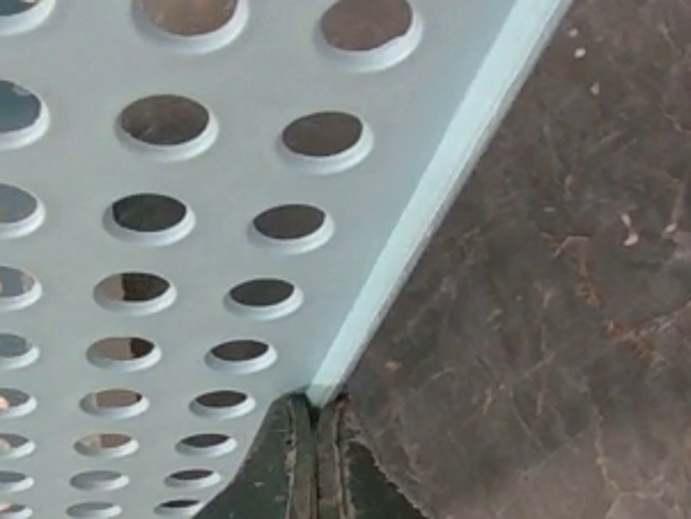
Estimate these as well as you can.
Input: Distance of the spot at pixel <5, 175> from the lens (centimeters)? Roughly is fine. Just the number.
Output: 10
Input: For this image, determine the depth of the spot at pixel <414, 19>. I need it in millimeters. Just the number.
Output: 91
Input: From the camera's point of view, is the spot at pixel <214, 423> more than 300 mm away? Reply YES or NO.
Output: NO
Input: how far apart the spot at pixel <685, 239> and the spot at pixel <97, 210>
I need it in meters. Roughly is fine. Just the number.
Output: 0.18
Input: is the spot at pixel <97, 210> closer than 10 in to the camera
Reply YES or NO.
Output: YES
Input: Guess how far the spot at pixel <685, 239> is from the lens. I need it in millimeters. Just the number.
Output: 250
